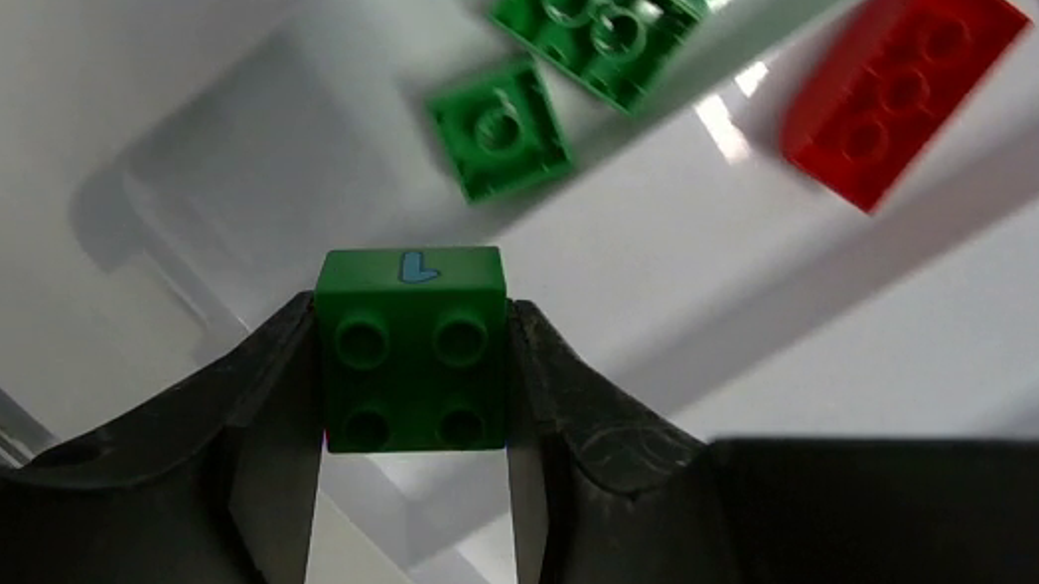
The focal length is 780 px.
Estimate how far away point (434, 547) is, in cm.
25.8
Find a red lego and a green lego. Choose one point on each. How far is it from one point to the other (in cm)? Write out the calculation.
Red lego: at (930, 32), depth ~ 20.3 cm
Green lego: at (410, 318), depth ~ 12.7 cm
Gap in the image plane ~ 14.9 cm
Depth gap = 20.3 - 12.7 = 7.6 cm
Total distance = sqrt(gap in the image plane**2 + depth gap**2) = sqrt(14.9**2 + 7.6**2) = 16.7 cm
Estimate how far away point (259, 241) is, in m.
0.247
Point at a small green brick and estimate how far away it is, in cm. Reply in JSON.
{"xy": [604, 20], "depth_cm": 20.3}
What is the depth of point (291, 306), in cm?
13.6
